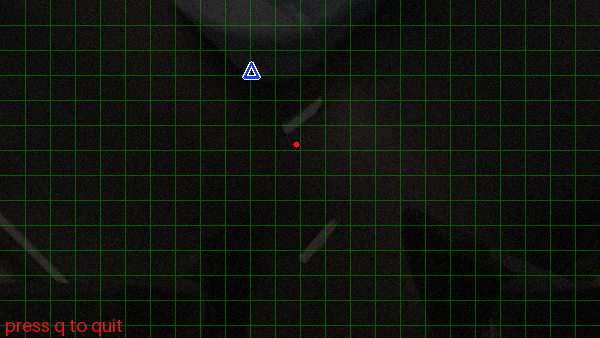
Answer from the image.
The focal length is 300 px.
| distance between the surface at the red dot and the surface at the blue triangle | 7.0 cm. |
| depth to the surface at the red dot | 25.7 cm. |
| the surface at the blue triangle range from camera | 24.8 cm. |
